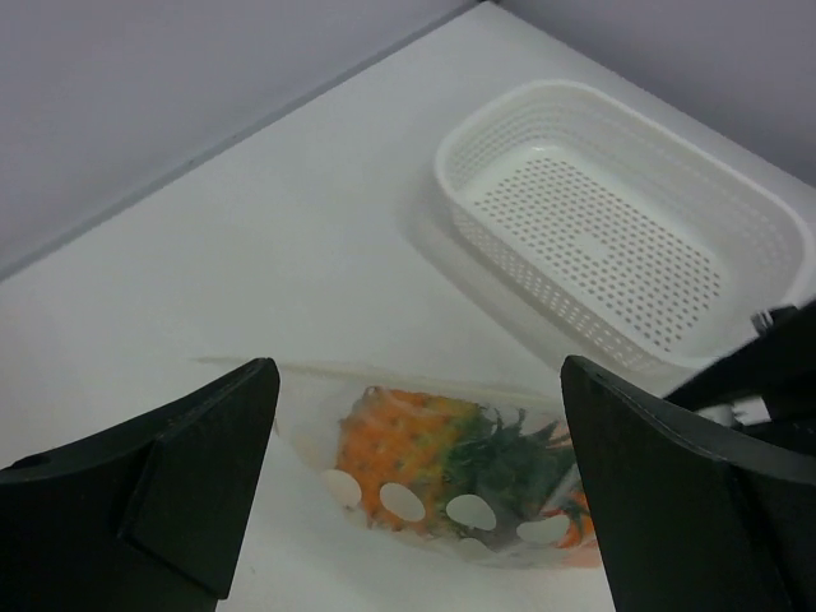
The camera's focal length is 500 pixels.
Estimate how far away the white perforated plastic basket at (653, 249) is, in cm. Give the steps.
Physical size ~ 23.9 cm
Opposite edges: (552, 315), (680, 138)
Size in the image = sqrt((680 - 552)**2 + (315 - 138)**2) = 218 px
Depth = focal length * physical size / size in the image = 500 * 23.9 / 218 = 54.8 cm
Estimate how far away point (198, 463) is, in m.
0.098
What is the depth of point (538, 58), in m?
0.731
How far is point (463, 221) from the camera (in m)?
0.532
